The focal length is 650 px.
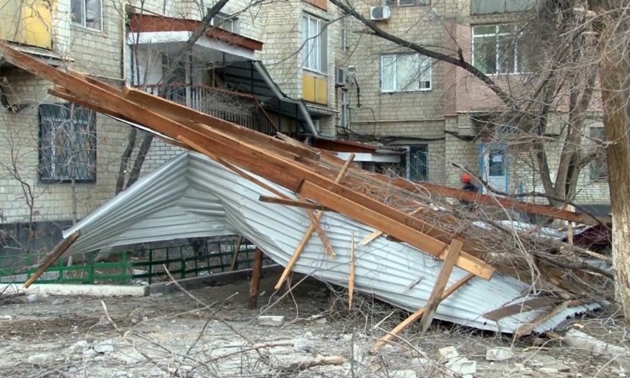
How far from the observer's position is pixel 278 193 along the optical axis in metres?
7.31

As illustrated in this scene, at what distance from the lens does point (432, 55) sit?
12.4 m

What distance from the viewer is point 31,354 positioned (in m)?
6.04

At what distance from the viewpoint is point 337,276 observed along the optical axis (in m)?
7.44

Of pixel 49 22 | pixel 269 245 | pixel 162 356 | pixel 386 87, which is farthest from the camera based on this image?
pixel 386 87

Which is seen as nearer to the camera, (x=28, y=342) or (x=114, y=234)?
(x=28, y=342)

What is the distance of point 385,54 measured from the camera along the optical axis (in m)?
15.8

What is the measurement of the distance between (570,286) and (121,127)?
1114cm

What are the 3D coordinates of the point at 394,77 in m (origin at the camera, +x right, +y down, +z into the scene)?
(2.91, -4.06, 23.69)

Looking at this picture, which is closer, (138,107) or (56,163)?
(138,107)

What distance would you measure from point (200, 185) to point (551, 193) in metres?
6.57

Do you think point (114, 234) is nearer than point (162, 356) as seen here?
No

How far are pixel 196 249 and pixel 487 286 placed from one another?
6.22 metres

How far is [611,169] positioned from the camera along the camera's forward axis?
7.06m

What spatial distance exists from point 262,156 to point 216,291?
342cm

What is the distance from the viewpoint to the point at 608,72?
6877 mm

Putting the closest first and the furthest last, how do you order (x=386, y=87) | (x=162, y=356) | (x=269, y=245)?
(x=162, y=356) → (x=269, y=245) → (x=386, y=87)

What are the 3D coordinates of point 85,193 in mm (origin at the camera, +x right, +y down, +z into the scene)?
(-5103, 94, 14474)

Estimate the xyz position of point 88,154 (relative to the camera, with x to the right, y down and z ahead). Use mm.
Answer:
(-4730, -714, 13576)

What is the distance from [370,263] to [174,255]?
6.35m

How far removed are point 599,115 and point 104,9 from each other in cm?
1103

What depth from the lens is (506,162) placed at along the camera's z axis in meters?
12.7

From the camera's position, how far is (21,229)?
42.2 feet
